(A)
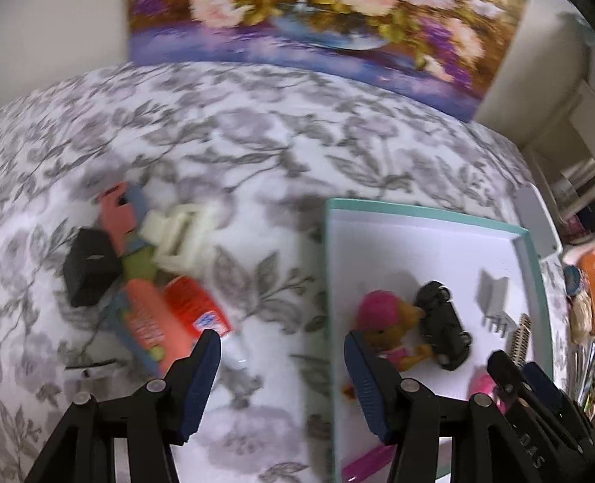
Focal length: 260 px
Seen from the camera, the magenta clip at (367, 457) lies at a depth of 14 centimeters.
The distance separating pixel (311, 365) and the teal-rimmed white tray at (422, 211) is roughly 16 centimeters.
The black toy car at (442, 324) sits 18 centimeters from the camera.
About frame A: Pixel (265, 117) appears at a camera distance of 26 centimeters.
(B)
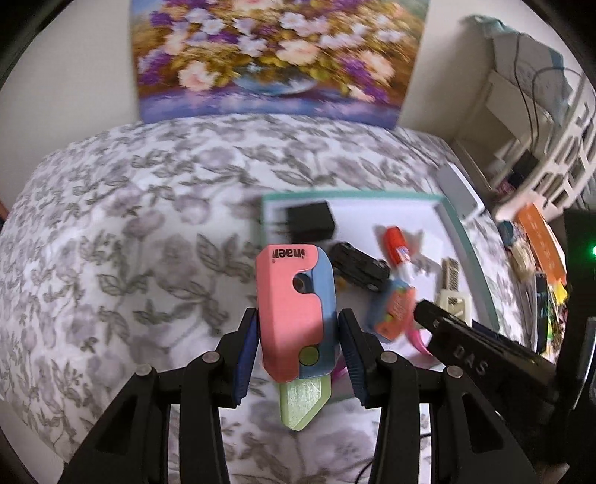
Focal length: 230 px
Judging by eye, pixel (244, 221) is 28 centimeters from the camera.
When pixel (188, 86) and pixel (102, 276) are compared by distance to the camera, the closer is pixel (102, 276).
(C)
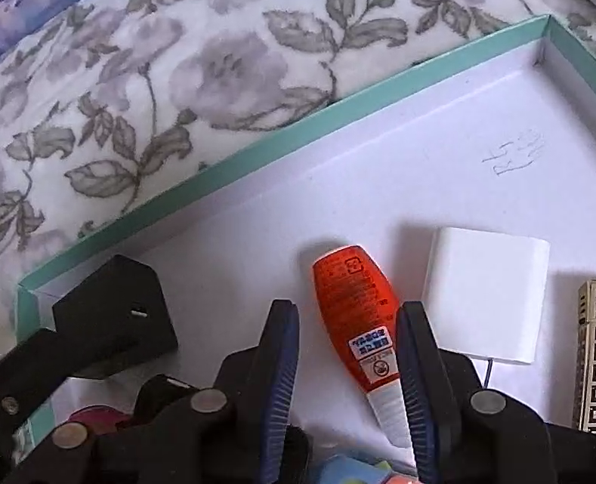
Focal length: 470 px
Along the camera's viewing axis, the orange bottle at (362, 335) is 16 centimeters out.
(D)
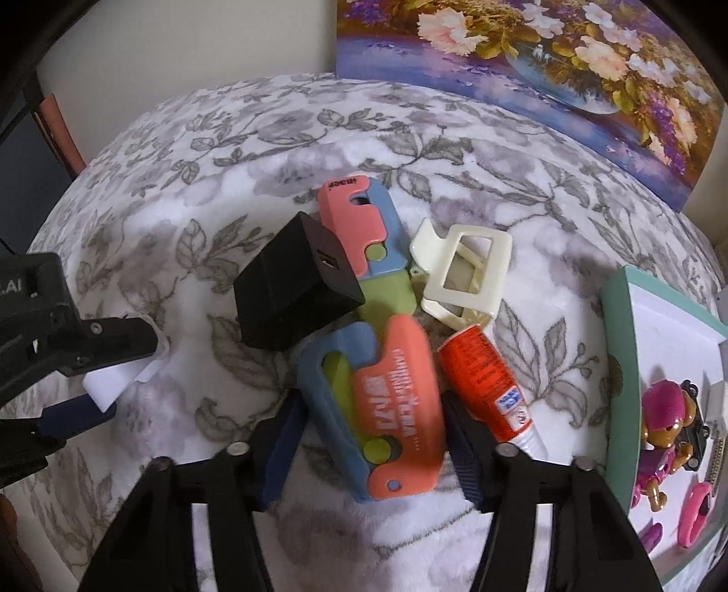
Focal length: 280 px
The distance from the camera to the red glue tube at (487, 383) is 11 centimeters.
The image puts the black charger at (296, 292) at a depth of 10 centimeters.
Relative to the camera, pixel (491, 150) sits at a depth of 19 centimeters.
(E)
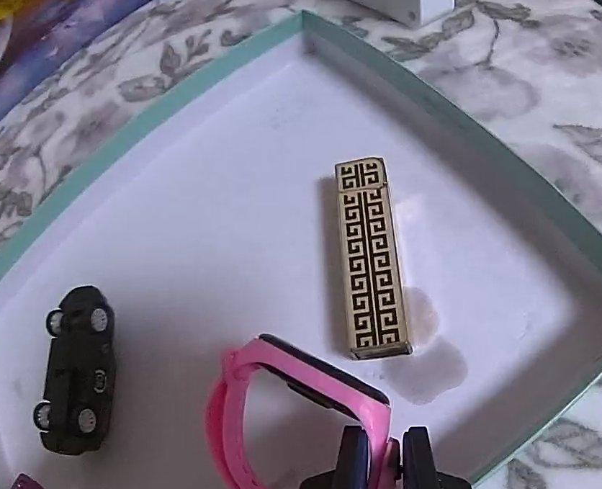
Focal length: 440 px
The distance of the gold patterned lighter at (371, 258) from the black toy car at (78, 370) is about 13 centimeters.
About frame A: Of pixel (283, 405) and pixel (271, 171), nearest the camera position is pixel (283, 405).
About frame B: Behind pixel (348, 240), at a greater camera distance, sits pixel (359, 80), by 7 centimeters.
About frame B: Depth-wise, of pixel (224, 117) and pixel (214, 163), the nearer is pixel (214, 163).
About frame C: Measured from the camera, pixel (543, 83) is 18 centimeters away.
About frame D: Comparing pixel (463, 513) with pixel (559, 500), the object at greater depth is pixel (463, 513).
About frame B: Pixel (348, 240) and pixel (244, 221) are 13 centimeters apart.
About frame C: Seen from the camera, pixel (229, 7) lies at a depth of 26 centimeters.
